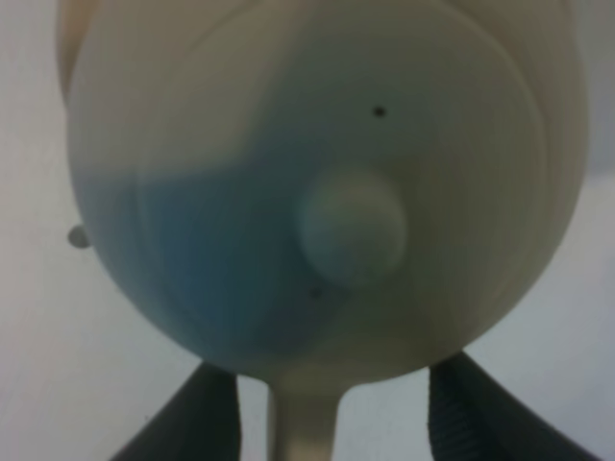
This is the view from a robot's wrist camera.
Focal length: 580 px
depth of the brown teapot seen at (327, 183) 0.08 m
I'd like the distance from the camera to the spot at (279, 362). 0.10 m
Tell me how far into the scene the spot at (498, 99) sits, measured from the camera. 0.08 m
Depth ordering question: the spot at (143, 365) in front of the spot at (443, 399) relative to the camera? no
Please tell me the depth of the spot at (137, 421) as seen from the camera. 0.18 m
Along the viewing direction, how far away is the spot at (320, 116)? 0.08 m
Tell me how far into the scene the spot at (77, 310) sits, measured from the camera. 0.16 m
